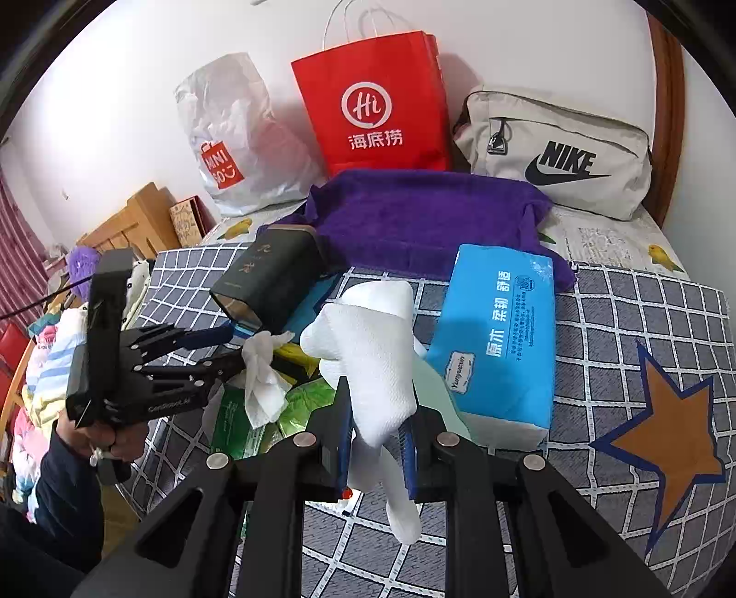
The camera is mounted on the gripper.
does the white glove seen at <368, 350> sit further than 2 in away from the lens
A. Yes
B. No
A. Yes
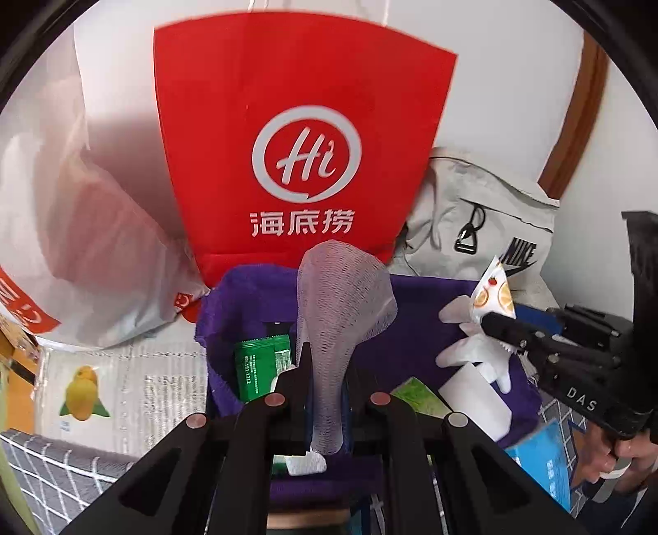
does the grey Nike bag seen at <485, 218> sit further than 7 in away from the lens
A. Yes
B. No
A. Yes
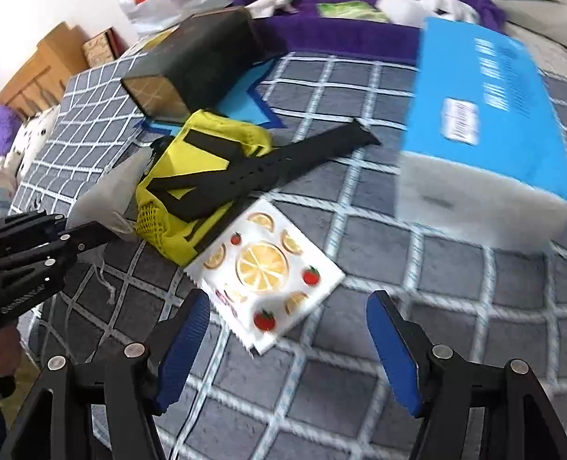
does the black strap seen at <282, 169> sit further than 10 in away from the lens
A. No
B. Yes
A. No
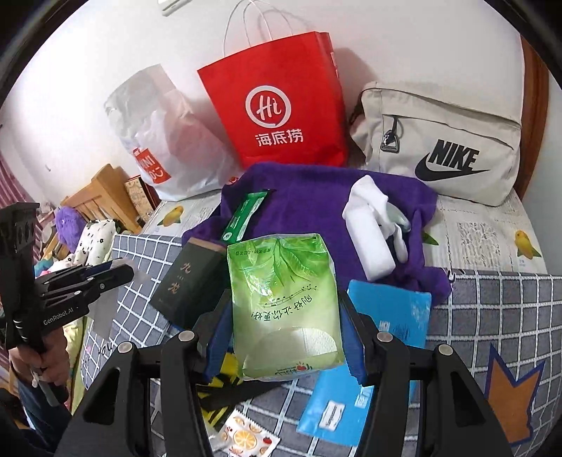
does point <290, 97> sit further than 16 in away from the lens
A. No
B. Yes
A. No
